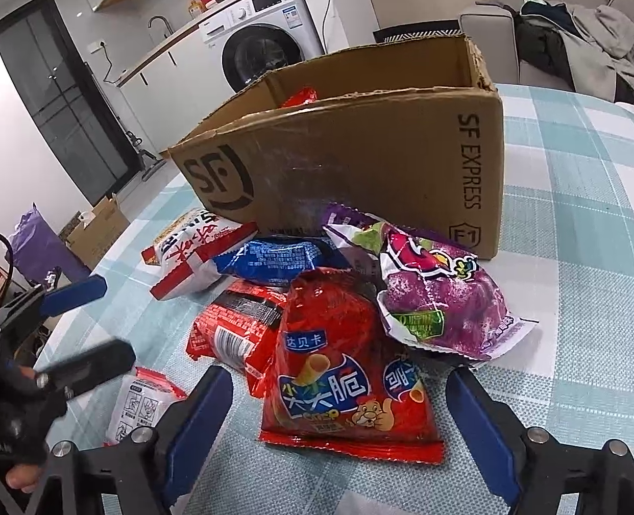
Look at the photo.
sensor-to-pixel [592, 318] distance (centimeters) = 11.0
pixel [341, 177] camera depth (centimeters) = 15.4
dist pixel [279, 112] to pixel [341, 177] (centimeters) = 4.5
pixel [229, 259] depth (centimeters) = 16.9
pixel [592, 318] to pixel [507, 347] straight line (centimeters) = 6.1
range to pixel [279, 112] (centimeters) = 13.8
which farther pixel [103, 121] vs pixel [507, 347] = pixel [103, 121]
straight-line distance pixel [103, 121] to pixel [510, 389] (centimeters) = 280.5
